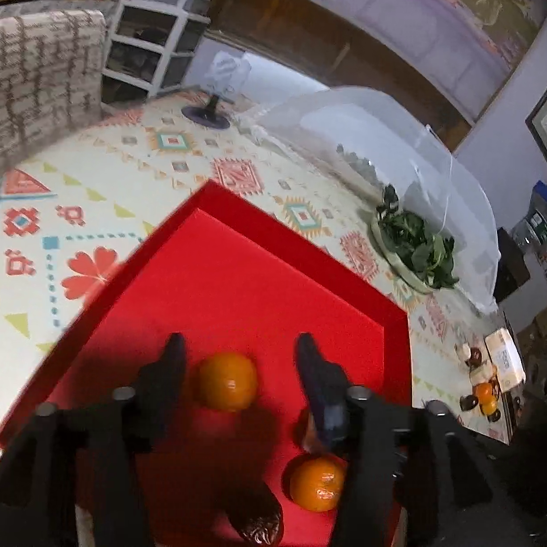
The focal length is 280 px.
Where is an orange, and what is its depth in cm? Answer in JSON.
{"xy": [227, 386], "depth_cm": 12.4}
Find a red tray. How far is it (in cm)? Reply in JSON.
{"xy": [243, 279], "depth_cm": 21.4}
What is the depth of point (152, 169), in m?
0.252
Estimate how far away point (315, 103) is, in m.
0.395
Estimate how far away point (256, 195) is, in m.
0.301
